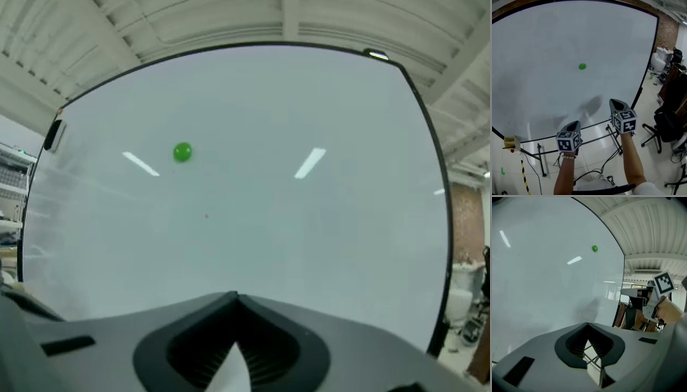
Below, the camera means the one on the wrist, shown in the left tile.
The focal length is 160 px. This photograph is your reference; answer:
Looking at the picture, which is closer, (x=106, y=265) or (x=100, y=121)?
(x=106, y=265)

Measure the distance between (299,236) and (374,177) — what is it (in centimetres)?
14.9

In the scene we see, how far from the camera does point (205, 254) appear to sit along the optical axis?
214 millimetres

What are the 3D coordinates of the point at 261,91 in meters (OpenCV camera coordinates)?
(0.032, -0.191, 0.274)

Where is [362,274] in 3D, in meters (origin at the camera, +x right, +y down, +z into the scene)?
(0.164, 0.105, 0.183)

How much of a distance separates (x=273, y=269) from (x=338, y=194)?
0.14 meters

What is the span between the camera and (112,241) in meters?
0.24

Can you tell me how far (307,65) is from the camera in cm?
28.5

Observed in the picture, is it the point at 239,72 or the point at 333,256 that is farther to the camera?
the point at 239,72

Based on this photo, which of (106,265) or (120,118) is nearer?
(106,265)

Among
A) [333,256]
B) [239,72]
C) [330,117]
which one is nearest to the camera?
[333,256]

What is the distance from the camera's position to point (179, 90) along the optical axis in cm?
30.4

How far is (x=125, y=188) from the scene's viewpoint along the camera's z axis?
0.26 metres

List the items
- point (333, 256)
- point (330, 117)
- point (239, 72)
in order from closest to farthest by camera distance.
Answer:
point (333, 256) < point (330, 117) < point (239, 72)

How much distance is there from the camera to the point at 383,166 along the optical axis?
0.705 ft

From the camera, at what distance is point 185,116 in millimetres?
279

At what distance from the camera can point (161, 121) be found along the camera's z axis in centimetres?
28.4

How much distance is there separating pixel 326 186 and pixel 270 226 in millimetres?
98

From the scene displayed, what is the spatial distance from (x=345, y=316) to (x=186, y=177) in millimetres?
312

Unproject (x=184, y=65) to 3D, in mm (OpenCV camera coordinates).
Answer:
(-143, -323, 329)

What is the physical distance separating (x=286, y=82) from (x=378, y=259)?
0.34 m

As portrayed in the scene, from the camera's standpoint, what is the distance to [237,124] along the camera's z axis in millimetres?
259

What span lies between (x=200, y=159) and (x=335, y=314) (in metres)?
0.30
